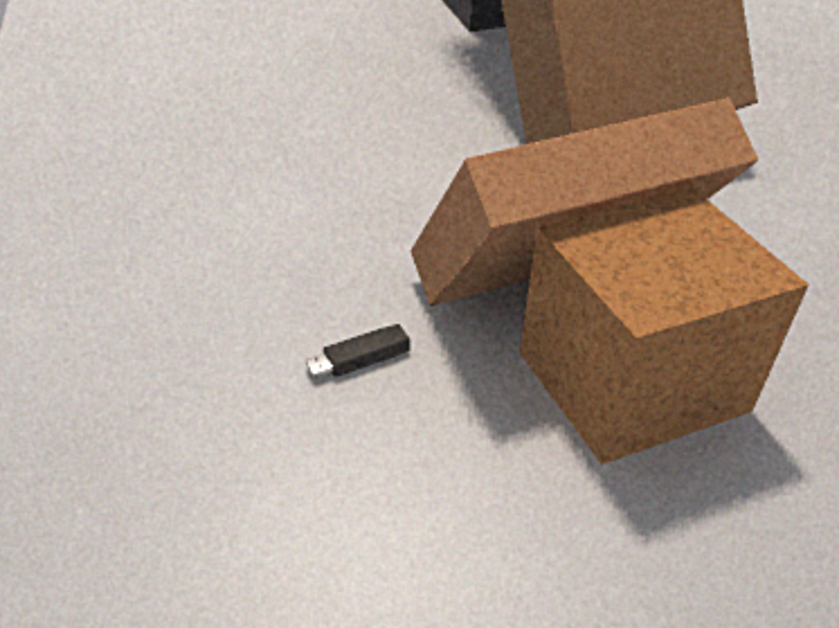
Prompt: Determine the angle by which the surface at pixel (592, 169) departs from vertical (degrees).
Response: approximately 58°

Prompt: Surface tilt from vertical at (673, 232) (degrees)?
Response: approximately 90°

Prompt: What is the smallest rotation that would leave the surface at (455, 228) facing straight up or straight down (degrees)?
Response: approximately 90°

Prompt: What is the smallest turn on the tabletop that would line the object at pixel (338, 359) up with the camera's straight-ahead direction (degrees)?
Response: approximately 62°

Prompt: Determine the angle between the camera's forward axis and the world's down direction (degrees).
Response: approximately 48°

